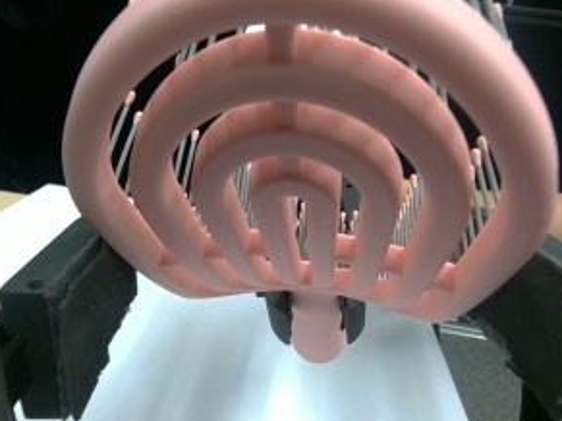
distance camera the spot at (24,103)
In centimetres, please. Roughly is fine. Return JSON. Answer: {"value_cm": 134}
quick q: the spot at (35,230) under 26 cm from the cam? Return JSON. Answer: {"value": false}
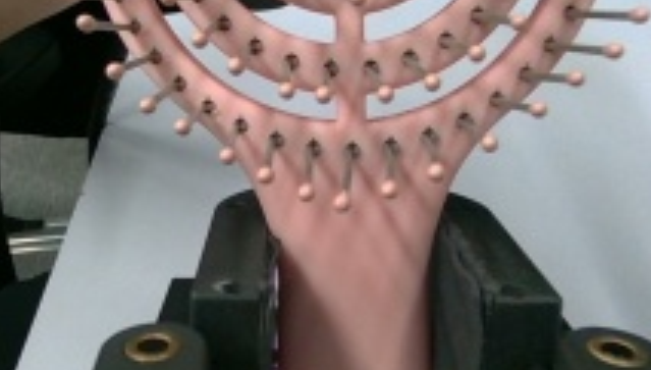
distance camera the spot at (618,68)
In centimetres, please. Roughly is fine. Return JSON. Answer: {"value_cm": 38}
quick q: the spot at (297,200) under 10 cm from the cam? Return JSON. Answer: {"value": true}
